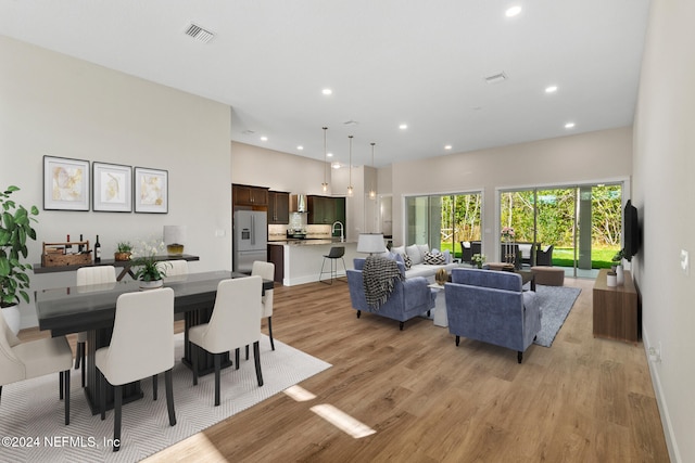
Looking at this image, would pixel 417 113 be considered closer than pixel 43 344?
No

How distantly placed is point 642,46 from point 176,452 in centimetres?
571

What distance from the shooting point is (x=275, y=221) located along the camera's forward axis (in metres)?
8.53

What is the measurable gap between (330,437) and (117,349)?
4.58ft

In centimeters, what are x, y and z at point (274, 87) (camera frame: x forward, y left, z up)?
(465, 108, 213)

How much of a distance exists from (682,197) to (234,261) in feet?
22.1

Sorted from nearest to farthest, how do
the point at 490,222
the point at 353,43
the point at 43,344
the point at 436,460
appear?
the point at 436,460 → the point at 43,344 → the point at 353,43 → the point at 490,222

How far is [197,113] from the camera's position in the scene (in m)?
5.02

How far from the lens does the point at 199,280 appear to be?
2.98 m

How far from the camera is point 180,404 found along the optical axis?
2322 mm

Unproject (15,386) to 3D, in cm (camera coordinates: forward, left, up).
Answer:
(252, 265, -124)

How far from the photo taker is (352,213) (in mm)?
10562

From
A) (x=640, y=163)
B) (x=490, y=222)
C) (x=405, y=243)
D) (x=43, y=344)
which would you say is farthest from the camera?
(x=405, y=243)

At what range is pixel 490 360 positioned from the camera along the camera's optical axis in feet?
10.1

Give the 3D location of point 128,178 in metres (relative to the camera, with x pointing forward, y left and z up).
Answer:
(4.41, 3.07, 0.75)

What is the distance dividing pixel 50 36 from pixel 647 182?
6.64 meters

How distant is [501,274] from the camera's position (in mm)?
3119

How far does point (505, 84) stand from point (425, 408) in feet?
14.3

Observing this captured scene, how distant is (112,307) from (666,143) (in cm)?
384

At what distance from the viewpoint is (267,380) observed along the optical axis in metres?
2.70

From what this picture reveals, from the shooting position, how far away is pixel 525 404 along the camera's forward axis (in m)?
2.32

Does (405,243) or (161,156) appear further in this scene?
(405,243)

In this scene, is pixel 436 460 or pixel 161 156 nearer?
pixel 436 460
